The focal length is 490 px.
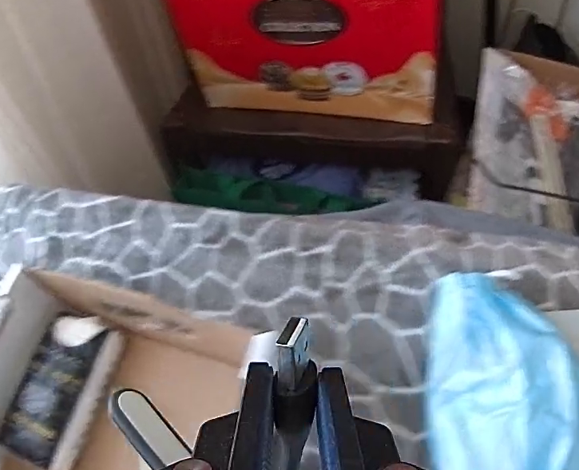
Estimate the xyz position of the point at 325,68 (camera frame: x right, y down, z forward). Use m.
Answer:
(0.045, -0.213, 0.601)

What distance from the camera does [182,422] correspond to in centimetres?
26.9

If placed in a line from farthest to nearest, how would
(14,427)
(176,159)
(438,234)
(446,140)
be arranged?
(176,159) → (446,140) → (438,234) → (14,427)

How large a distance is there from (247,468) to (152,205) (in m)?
0.315

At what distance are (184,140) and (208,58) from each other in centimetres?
14.4

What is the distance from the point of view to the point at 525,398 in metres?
0.201

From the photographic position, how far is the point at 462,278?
268mm

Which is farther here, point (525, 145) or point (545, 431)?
point (525, 145)

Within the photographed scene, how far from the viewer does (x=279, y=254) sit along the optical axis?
32.8 centimetres

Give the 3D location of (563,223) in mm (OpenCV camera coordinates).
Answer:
(308, -15, 493)

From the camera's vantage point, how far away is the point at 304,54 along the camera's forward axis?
0.591m

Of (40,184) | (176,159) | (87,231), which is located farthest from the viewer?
(176,159)

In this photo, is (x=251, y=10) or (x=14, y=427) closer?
(x=14, y=427)

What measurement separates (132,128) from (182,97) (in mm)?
145

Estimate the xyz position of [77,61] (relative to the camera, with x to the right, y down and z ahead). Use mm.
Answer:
(-246, -203, 508)

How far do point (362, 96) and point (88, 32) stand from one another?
0.355 m

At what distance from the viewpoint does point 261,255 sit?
0.330 metres

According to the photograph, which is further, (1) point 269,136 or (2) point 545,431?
(1) point 269,136

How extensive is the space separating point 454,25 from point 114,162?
66.8cm

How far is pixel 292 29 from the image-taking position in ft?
1.835

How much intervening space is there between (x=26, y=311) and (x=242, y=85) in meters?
0.469

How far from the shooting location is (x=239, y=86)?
664 millimetres

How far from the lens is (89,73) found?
53.1cm
